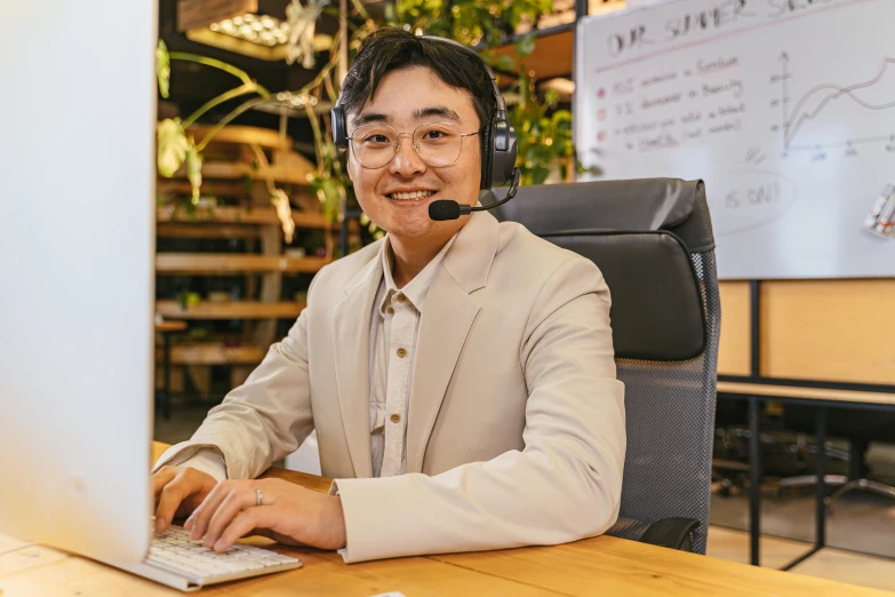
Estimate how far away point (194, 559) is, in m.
0.70
